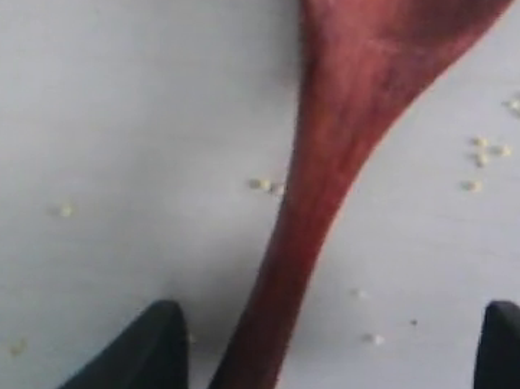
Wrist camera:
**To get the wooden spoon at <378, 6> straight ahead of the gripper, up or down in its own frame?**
up

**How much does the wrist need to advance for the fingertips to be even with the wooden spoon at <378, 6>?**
0.2 in

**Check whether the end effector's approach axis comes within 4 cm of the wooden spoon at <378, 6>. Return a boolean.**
false

